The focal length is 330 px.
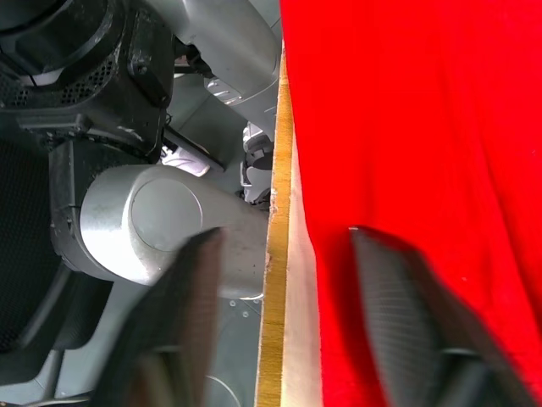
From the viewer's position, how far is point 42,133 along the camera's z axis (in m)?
0.216

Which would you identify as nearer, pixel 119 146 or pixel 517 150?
pixel 517 150

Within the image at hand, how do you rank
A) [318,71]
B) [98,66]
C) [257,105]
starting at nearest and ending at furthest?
[318,71], [98,66], [257,105]

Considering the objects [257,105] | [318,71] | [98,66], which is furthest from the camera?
[257,105]

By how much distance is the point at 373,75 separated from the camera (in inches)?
4.83

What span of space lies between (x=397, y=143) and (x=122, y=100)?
0.600 feet

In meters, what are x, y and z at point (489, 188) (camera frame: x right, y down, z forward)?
(0.068, -0.004, 0.103)

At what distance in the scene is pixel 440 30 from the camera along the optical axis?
0.126 meters

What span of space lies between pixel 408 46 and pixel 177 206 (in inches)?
6.94

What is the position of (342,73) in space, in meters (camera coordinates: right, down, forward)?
(0.026, -0.047, 0.121)

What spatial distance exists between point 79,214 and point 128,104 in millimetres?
80

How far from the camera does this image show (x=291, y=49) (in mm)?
120

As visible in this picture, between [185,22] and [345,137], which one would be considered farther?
[185,22]

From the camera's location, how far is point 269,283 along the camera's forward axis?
99mm

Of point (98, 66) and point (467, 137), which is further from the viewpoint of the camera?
point (98, 66)

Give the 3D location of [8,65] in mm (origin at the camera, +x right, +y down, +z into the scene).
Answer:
(-153, -79, 189)

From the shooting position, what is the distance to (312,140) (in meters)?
0.112

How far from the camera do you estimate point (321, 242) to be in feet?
0.356

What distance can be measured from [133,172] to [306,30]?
6.19 inches

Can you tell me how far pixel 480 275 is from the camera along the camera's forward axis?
0.311ft

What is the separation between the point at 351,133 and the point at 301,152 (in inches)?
0.75

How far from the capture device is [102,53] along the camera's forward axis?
204mm

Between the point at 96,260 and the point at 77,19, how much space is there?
14.8 cm
